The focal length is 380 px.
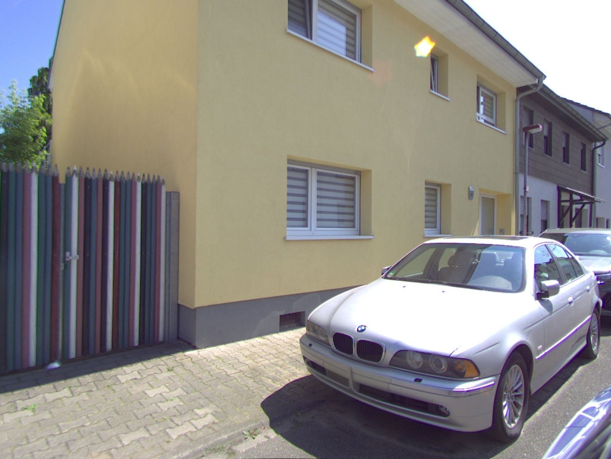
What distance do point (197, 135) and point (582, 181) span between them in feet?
60.7

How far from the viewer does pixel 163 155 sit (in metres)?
5.14

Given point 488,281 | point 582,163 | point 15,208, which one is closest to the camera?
point 15,208

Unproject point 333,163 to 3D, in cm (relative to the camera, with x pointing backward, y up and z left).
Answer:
(-628, 104, -46)

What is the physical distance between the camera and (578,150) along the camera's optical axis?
16864 millimetres

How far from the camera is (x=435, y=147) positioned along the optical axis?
27.2 ft

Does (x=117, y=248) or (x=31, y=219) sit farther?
(x=117, y=248)

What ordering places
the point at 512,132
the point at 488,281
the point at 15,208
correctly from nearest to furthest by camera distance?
the point at 15,208 < the point at 488,281 < the point at 512,132

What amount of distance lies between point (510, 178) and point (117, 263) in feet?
35.6

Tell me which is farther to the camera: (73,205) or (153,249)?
(153,249)

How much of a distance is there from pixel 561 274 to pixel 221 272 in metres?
4.19

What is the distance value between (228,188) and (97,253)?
65.1 inches

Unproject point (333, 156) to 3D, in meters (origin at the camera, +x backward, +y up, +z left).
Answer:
(-6.09, 1.12, -0.43)

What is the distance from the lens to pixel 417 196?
7809mm

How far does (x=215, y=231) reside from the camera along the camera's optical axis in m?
4.62

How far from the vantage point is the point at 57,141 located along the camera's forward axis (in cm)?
1071

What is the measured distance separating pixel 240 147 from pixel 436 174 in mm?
5086

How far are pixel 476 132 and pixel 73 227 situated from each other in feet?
30.0

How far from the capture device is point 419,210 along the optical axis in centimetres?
786

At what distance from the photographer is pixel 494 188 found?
10.5m

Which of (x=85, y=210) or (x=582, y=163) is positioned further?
(x=582, y=163)

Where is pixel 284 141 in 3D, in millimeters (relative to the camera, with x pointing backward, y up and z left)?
(-5396, 1205, 305)

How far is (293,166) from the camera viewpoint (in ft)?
19.4
